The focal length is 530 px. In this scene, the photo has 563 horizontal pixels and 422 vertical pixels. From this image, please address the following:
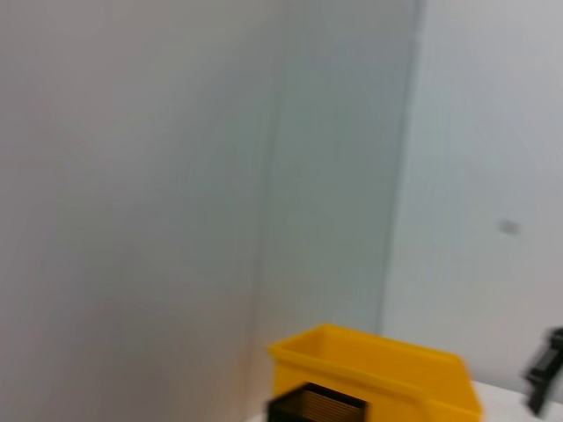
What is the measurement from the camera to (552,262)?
0.863 m

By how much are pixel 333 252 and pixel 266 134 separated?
10.12 inches

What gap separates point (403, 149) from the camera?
982mm

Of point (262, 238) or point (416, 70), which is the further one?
point (416, 70)

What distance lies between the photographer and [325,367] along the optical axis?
0.573 meters

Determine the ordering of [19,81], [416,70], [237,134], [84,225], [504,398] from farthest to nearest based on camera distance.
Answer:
[416,70]
[504,398]
[237,134]
[84,225]
[19,81]

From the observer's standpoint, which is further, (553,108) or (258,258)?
(553,108)

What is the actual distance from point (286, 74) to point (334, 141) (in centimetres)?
15.4

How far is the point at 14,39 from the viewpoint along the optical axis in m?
0.388

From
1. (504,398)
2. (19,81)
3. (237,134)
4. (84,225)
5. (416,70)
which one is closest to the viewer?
(19,81)

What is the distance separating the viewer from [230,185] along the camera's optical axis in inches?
23.83

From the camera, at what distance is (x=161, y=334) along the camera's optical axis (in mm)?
549

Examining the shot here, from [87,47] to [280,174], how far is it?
0.302 meters

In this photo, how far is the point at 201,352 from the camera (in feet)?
1.981

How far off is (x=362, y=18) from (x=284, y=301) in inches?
17.00

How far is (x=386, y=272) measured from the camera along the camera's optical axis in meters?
1.000

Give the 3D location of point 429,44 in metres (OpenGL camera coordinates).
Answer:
(0.273, 0.300, -0.958)

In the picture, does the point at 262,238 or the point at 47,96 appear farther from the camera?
the point at 262,238

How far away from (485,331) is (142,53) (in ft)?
2.388

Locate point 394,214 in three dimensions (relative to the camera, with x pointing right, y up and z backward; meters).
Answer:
(0.220, -0.001, -0.992)

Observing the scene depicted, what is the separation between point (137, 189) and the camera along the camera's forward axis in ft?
1.639

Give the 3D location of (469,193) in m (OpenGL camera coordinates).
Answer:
(0.333, 0.034, -0.927)

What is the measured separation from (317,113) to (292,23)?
126 millimetres
